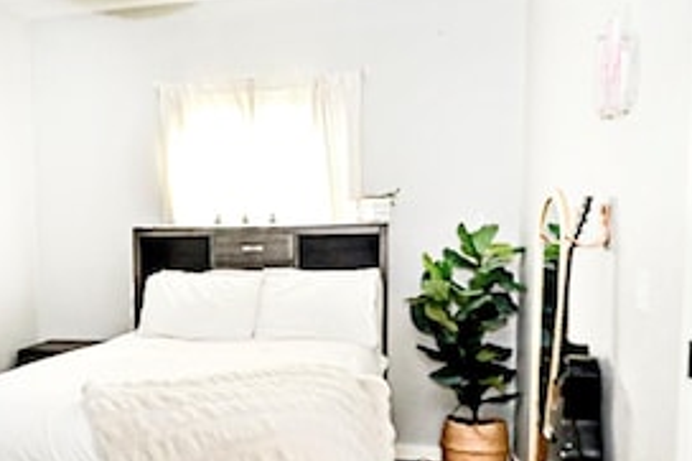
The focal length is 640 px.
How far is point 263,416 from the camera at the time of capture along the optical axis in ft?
5.66

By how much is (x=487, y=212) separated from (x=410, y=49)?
104 centimetres

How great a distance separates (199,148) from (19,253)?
1361mm

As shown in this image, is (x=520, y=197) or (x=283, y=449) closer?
(x=283, y=449)

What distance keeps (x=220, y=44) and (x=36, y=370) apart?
241 cm

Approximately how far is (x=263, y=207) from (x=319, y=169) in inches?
16.0

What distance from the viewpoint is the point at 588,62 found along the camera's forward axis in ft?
8.58

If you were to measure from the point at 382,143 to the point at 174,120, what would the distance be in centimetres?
127

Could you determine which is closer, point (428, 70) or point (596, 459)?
point (596, 459)

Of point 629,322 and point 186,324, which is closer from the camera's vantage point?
point 629,322

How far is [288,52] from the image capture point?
3937mm

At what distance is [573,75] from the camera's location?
9.37ft

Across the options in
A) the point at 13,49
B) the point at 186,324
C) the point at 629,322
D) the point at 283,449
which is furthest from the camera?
the point at 13,49

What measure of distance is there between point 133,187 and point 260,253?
1012mm

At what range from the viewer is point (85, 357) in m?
2.62

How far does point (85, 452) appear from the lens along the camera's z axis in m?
1.64

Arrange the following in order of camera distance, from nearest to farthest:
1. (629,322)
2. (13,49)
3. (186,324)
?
(629,322) < (186,324) < (13,49)

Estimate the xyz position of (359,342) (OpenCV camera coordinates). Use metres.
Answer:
(0.03, 0.56, 3.16)

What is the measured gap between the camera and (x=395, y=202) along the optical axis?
12.8ft

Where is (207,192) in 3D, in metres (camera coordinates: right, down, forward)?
(-0.90, -0.23, 3.89)

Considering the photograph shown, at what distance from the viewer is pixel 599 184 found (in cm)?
247

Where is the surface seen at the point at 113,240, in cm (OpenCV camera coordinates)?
(-156, 7, 398)

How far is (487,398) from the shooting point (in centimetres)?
384
